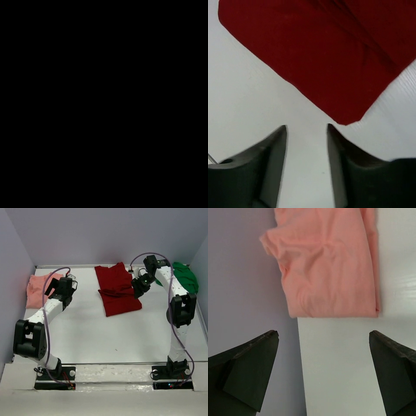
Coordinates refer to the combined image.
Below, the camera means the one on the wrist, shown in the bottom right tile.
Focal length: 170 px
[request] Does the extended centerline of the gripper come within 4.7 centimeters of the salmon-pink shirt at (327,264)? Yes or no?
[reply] Yes
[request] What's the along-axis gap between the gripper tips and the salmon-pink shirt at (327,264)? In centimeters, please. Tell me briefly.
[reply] The axial distance from the jaws to the salmon-pink shirt at (327,264) is 15.1 centimeters.
